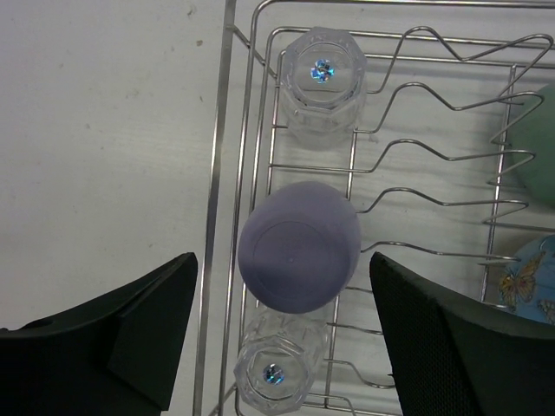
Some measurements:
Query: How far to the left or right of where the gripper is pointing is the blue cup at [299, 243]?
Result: 0.8 cm right.
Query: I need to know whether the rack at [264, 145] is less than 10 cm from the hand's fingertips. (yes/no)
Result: no
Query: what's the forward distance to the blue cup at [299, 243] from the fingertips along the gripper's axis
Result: 0.9 cm from the fingertips.
